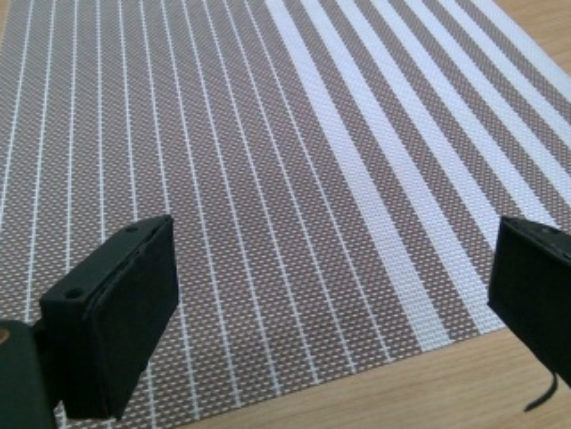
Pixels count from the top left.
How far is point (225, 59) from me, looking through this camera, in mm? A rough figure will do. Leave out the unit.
214
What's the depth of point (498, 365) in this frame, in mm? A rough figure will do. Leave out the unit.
128
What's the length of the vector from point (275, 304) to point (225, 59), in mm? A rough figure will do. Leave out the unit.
142
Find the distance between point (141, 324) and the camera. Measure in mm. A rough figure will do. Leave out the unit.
77
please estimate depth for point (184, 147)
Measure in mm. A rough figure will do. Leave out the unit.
179
